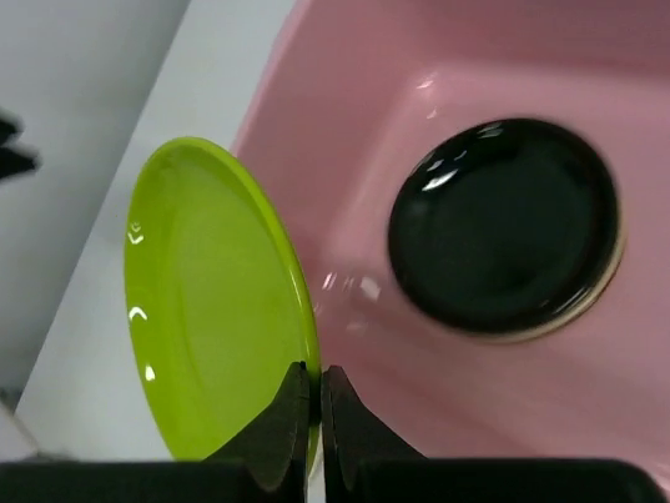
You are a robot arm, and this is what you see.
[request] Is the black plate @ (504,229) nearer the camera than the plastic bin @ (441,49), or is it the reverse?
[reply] The black plate
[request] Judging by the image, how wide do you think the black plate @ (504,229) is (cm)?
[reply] 15.3 cm
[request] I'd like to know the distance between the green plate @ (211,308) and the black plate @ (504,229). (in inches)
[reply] 8.6 in
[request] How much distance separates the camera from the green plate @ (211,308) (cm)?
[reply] 20.7 cm
